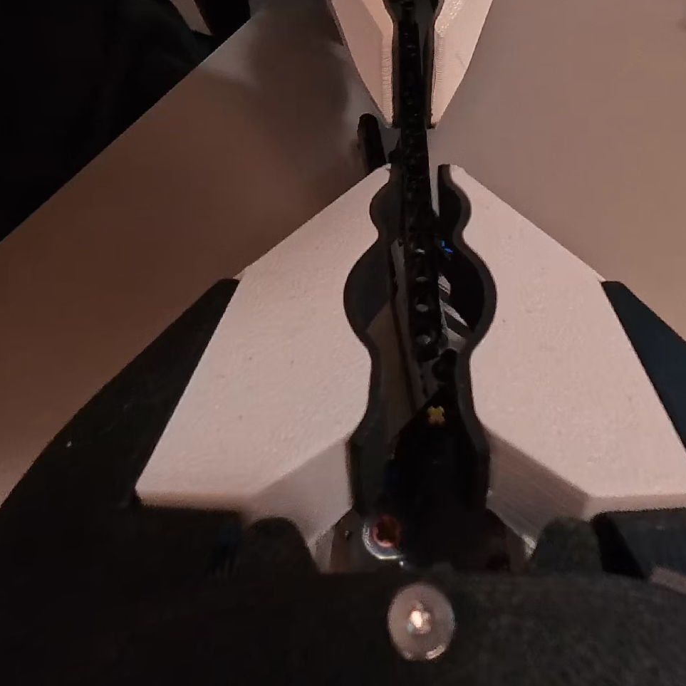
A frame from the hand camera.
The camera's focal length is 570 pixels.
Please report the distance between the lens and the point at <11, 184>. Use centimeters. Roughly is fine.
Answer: 25 cm
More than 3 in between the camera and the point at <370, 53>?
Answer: yes
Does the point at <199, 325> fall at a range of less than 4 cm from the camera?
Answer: no
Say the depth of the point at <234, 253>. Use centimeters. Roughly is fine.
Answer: 22 cm
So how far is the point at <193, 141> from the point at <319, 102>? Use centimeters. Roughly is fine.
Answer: 6 cm
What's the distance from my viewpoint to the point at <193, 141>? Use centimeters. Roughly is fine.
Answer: 25 cm
